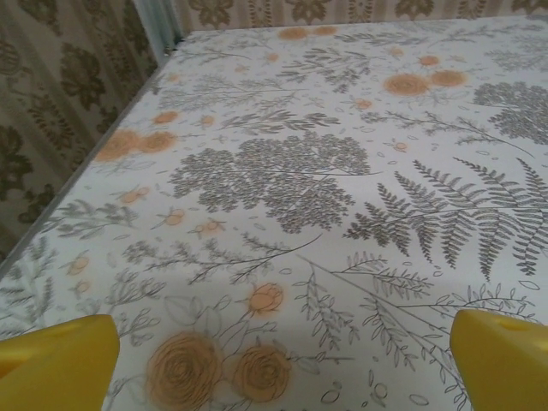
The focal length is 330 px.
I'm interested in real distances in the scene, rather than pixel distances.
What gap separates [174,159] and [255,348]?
0.176 metres

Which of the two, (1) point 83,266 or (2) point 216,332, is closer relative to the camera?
(2) point 216,332

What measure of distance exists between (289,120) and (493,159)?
165 millimetres

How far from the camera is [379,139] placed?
27.3cm

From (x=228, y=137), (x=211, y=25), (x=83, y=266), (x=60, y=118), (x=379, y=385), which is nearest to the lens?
(x=379, y=385)

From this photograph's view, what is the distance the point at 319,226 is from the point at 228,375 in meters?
0.104

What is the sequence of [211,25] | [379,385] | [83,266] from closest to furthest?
[379,385], [83,266], [211,25]

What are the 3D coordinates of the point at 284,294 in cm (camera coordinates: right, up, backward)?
(0.4, -5.1, -19.2)

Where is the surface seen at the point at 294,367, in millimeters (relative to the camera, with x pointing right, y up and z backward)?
(9, -80, -165)

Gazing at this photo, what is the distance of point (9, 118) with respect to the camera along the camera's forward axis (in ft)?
0.971

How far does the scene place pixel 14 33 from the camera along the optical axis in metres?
0.298

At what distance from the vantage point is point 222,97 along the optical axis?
13.53 inches

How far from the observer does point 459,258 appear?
195 millimetres

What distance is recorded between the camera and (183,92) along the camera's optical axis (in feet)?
1.174

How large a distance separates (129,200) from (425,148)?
9.18 inches

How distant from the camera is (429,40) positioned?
0.377 metres

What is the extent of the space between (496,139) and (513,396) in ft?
0.795

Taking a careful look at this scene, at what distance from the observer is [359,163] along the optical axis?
0.841 feet

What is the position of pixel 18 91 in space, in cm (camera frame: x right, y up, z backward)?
(-23.7, 10.5, -30.3)

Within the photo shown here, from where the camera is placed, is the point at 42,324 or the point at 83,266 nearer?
the point at 42,324

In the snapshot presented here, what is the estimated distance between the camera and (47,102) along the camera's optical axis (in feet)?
1.089

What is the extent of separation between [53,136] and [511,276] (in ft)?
1.342

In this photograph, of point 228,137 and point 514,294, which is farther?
point 228,137
